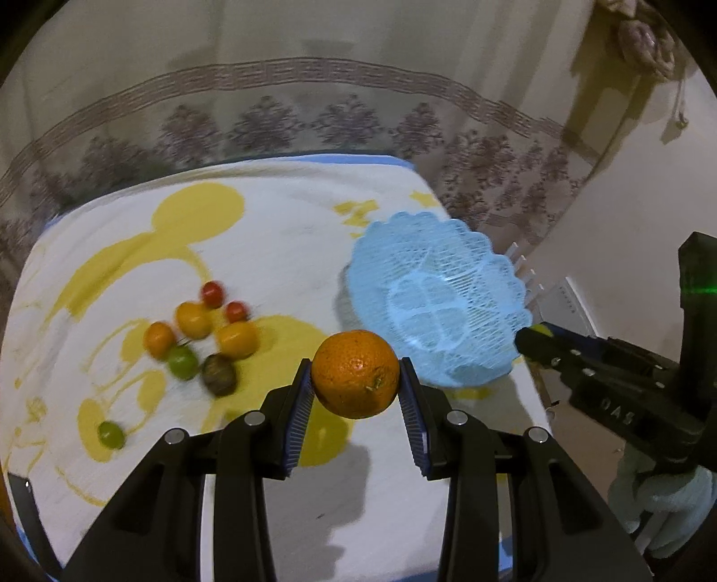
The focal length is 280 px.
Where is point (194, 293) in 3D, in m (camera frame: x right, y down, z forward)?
(-0.185, -0.001, 0.279)

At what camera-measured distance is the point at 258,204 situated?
0.367 m

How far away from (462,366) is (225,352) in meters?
0.238

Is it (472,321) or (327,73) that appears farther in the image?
(327,73)

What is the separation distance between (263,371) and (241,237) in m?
0.177

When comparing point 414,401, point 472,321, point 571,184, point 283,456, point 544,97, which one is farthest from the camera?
point 571,184

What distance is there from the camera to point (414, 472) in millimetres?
219

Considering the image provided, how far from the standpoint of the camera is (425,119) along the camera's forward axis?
48.1 cm

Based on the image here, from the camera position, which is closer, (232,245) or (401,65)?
(232,245)

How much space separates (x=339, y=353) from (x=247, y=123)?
1.536ft

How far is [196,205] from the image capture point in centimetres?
34.9

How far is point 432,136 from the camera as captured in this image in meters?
0.513

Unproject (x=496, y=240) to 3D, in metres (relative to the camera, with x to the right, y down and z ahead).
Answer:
(0.543, -0.209, 0.950)

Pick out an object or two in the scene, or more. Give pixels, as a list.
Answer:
- blue mesh basket (437,309)

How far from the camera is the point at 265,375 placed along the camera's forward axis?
0.824 feet

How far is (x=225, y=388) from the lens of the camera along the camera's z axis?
22.4 cm

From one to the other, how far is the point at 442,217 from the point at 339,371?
0.370 metres

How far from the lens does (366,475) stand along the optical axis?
214 millimetres
